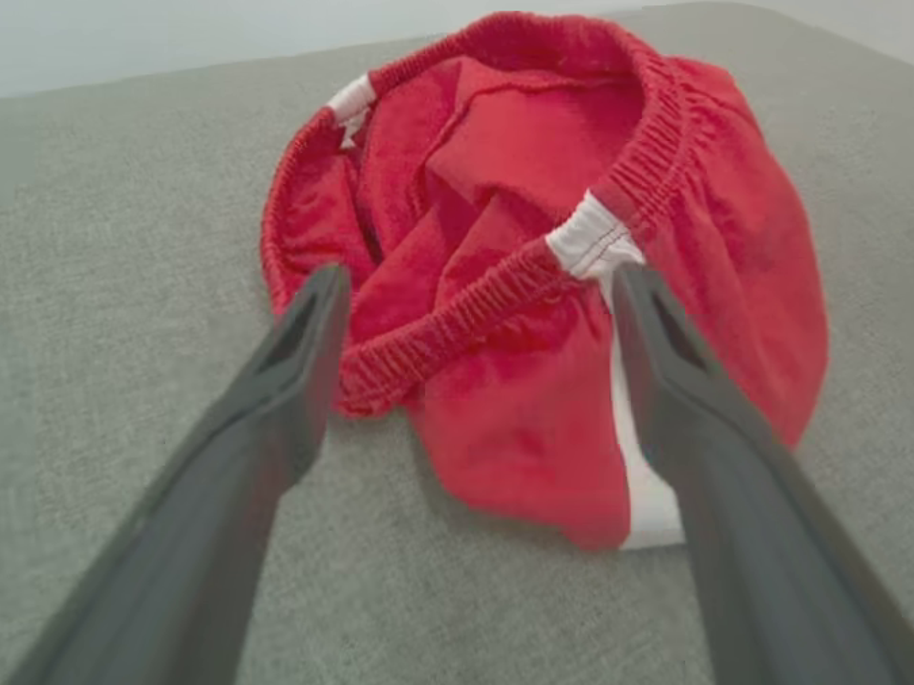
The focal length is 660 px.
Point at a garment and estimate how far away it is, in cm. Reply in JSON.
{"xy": [538, 291], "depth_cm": 17.3}
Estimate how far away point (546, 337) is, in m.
0.179
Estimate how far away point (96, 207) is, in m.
0.269
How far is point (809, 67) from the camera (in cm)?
51.4
